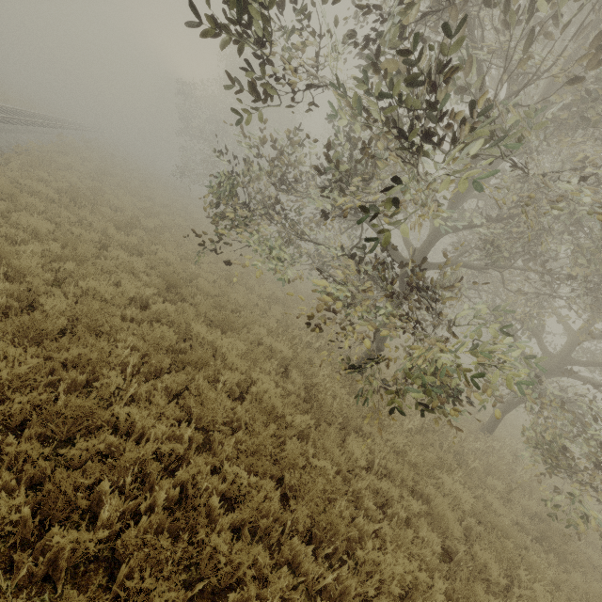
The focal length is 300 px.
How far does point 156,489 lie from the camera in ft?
11.9

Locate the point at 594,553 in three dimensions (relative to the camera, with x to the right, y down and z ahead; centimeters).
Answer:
(711, 611, 729)

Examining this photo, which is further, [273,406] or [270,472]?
[273,406]

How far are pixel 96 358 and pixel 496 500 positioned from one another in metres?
8.79

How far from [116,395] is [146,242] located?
7.40 m

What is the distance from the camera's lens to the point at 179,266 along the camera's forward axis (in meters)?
10.1

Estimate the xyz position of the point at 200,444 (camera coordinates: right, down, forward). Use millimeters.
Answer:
(-1591, 2279, 4781)

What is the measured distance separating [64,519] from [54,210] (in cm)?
976

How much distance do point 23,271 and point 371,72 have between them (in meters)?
8.18

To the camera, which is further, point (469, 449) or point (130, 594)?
point (469, 449)

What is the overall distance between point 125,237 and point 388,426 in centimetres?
995

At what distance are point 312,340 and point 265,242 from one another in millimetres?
3925

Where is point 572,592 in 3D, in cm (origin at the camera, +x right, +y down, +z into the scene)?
(499, 535, 553)

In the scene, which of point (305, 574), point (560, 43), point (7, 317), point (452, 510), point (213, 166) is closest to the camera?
point (305, 574)

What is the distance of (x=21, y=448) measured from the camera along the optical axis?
3176 millimetres

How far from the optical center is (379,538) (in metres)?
4.83

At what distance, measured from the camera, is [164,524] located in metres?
3.26

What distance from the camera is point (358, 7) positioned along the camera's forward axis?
3551mm

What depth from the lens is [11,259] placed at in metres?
5.69

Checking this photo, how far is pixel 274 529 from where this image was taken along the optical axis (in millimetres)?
4039

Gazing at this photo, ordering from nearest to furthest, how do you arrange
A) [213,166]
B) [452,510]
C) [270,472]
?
[270,472] < [452,510] < [213,166]

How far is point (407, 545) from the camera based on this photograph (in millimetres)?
4648

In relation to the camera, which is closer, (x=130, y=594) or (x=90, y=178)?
(x=130, y=594)
